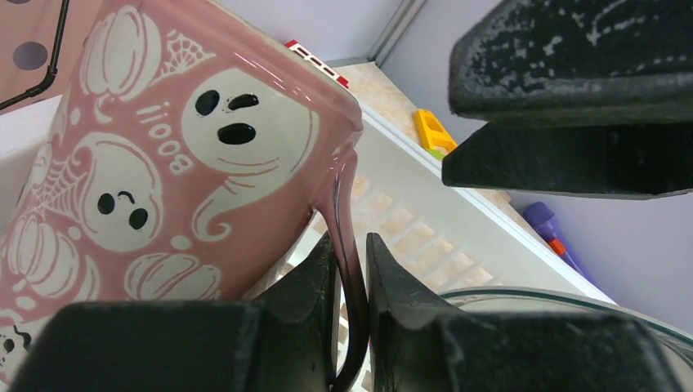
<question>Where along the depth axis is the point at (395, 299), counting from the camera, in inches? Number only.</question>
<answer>3.1</answer>
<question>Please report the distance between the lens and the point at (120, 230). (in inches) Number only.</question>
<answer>3.5</answer>
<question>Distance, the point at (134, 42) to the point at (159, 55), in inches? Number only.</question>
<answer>0.3</answer>
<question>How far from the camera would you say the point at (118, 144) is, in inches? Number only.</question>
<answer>3.3</answer>
